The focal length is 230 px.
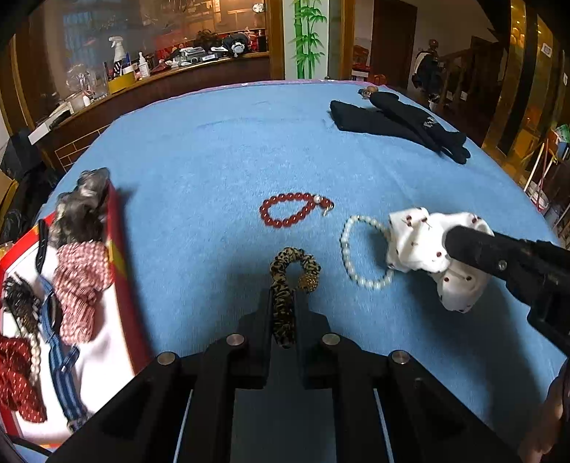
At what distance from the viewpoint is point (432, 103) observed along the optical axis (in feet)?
6.913

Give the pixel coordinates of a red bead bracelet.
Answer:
(296, 210)

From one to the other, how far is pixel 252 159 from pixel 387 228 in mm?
170

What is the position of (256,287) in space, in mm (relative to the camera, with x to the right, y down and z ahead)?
(-20, 39, 152)

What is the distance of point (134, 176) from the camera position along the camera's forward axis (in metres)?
0.249

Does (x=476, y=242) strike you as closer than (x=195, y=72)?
Yes

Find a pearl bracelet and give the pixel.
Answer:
[359,248]

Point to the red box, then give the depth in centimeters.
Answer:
(119, 248), 15.9 centimeters

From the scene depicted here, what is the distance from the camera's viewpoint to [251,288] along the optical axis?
0.496 feet

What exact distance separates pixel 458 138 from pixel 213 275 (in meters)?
0.372

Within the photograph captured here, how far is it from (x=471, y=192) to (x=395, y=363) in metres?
0.286

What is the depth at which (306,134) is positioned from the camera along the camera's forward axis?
0.302 meters

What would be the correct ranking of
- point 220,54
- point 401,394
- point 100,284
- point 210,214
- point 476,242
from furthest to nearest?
point 220,54
point 210,214
point 100,284
point 476,242
point 401,394

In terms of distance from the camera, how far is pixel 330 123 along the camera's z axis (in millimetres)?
331

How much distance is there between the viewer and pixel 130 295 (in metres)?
0.140

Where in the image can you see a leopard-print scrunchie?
[289,282]

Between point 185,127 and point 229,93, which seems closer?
point 185,127

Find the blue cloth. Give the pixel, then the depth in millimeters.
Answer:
[212,157], 264 millimeters

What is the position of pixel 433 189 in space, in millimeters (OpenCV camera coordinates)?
(178, -52, 224)

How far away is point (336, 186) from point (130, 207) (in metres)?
0.228

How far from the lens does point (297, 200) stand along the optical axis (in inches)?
8.15

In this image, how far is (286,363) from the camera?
117 mm
